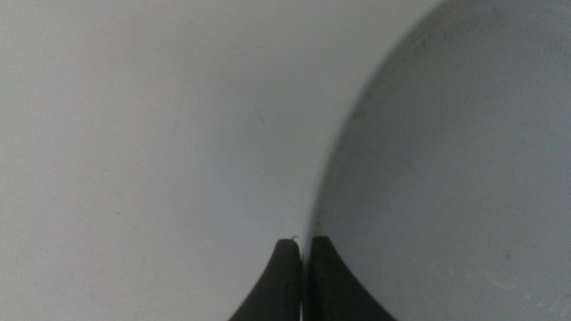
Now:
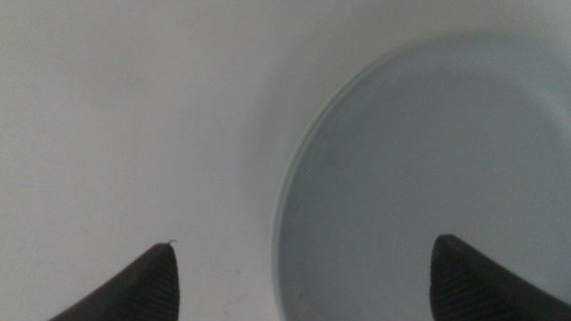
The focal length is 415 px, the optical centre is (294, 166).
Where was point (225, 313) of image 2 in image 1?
hidden
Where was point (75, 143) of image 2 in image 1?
[115, 123]
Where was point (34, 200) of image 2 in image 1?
[71, 180]
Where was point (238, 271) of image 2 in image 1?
hidden
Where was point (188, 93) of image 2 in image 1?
[230, 76]
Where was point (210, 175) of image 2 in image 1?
[248, 161]
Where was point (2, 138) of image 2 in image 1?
[41, 115]
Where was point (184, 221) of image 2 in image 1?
[221, 207]
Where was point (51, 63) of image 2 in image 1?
[93, 40]
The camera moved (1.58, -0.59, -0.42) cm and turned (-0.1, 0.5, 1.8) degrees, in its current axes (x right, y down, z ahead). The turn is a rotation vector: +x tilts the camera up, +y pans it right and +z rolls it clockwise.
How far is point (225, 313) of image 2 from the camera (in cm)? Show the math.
Same point in image 1: hidden, so can't triangulate
Estimated depth ≈ 18.8 cm
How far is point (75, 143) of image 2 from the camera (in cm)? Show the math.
Same point in image 1: (115, 123)
Lens distortion: small
Corrected for the turn = (115, 123) rotated by (0.1, -0.5, -1.8) degrees = (109, 128)
Disparity in x = 109 - 75 = 34 px
Pixels from centre = 109 - 294 = -185 px
Depth = (focal length × move right - pixels from centre × move ahead) / disparity = (415 × 1.58 - (-185) × (-0.42)) / 34 = (655.7 - 77.7) / 34 = 578 / 34 = 17.0 cm
